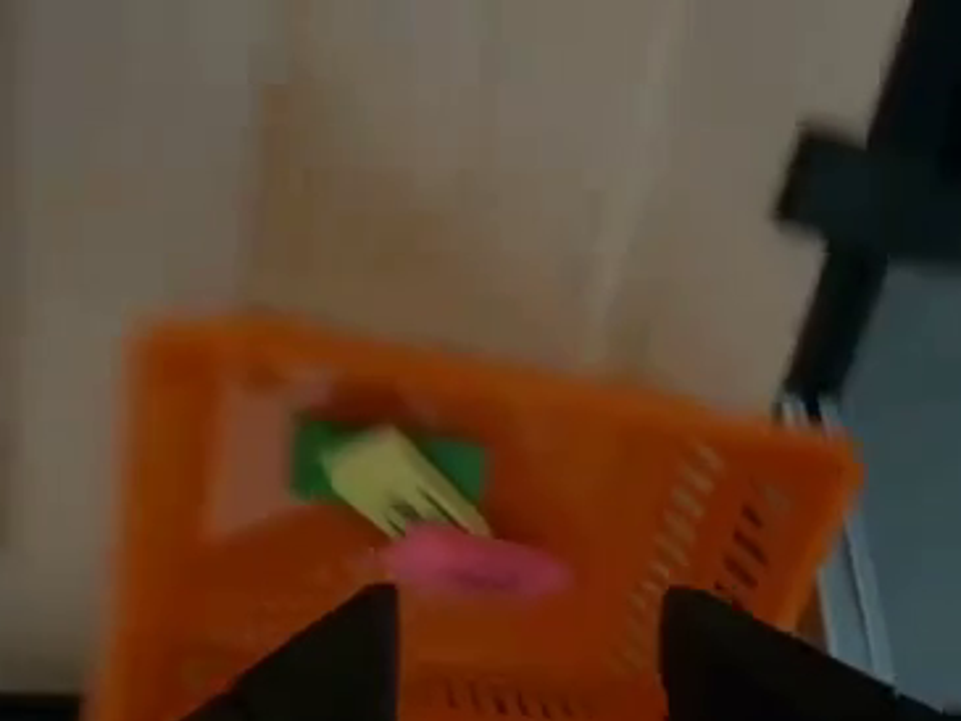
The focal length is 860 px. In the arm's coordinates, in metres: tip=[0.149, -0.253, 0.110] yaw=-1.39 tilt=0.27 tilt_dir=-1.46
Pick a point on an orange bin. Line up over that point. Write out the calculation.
Orange bin: pixel (672, 496)
Where the gripper would land: (376, 392)
Gap right in the image ≈ 0.079 m
Gap up in the image ≈ -0.032 m
Image right, in the arm's axes = (cos(yaw), sin(yaw)) = (cos(-1.39), sin(-1.39)) = (0.180, -0.984)
Image up, in the arm's axes = (-sin(yaw), cos(yaw)) = (0.984, 0.180)
Move = gap right * image right + gap up * image up = 0.079 * (0.180, -0.984) + (-0.032) * (0.984, 0.180) = (-0.017, -0.083) m
Target = tip + move = (0.149, -0.253) + (-0.017, -0.083) = (0.132, -0.336) m
Distance to move = sqrt((-0.017)^2 + (-0.083)^2) = 0.085 m
Lined up before moving (within 0.02 m)? 0.085 >= 0.02, so no
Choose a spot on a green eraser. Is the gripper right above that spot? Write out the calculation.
Green eraser: pixel (454, 456)
Where the gripper would land: (376, 392)
Gap right in the image ≈ 0.020 m
Gap up in the image ≈ -0.019 m
Image right, in the arm's axes = (cos(yaw), sin(yaw)) = (cos(-1.39), sin(-1.39)) = (0.180, -0.984)
Image up, in the arm's axes = (-sin(yaw), cos(yaw)) = (0.984, 0.180)
Move = gap right * image right + gap up * image up = 0.020 * (0.180, -0.984) + (-0.019) * (0.984, 0.180) = (-0.015, -0.023) m
Target = tip + move = (0.149, -0.253) + (-0.015, -0.023) = (0.134, -0.276) m
Distance to move = sqrt((-0.015)^2 + (-0.023)^2) = 0.027 m
Lined up (within 0.02 m)? 0.027 >= 0.02, so no
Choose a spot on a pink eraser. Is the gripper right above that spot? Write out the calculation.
Pink eraser: pixel (443, 561)
Where the gripper would land: (376, 392)
Gap right in the image ≈ 0.013 m
Gap up in the image ≈ -0.043 m
Image right, in the arm's axes = (cos(yaw), sin(yaw)) = (cos(-1.39), sin(-1.39)) = (0.180, -0.984)
Image up, in the arm's axes = (-sin(yaw), cos(yaw)) = (0.984, 0.180)
Move = gap right * image right + gap up * image up = 0.013 * (0.180, -0.984) + (-0.043) * (0.984, 0.180) = (-0.040, -0.021) m
Target = tip + move = (0.149, -0.253) + (-0.040, -0.021) = (0.109, -0.274) m
Distance to move = sqrt((-0.040)^2 + (-0.021)^2) = 0.045 m
Lined up (within 0.02 m)? 0.045 >= 0.02, so no
